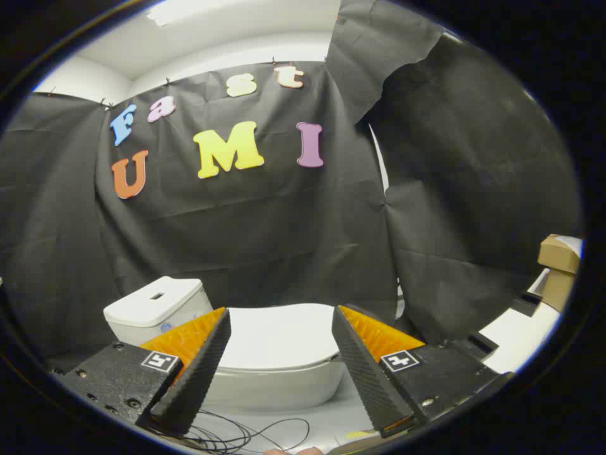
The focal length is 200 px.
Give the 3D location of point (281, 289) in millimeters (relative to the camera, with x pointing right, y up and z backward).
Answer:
(-135, -461, -1256)

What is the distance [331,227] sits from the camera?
4.032 ft

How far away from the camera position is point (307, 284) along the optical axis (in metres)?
1.269

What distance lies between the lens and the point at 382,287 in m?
1.115

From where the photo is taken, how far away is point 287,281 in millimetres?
1253

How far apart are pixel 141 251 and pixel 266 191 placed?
106.7 cm

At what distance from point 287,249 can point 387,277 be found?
0.636 meters

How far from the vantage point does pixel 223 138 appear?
108.1 cm

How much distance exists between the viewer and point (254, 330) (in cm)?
54.7

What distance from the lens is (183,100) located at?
39.42 inches

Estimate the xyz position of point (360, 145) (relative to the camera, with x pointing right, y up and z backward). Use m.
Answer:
(0.348, 0.546, -1.070)

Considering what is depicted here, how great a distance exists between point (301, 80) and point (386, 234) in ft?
4.218

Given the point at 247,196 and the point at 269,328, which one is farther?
the point at 247,196

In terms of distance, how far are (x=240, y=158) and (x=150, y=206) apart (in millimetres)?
748

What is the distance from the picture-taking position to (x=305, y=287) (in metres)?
1.270

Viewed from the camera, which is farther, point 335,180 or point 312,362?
point 335,180

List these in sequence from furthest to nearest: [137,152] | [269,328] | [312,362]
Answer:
[137,152], [269,328], [312,362]
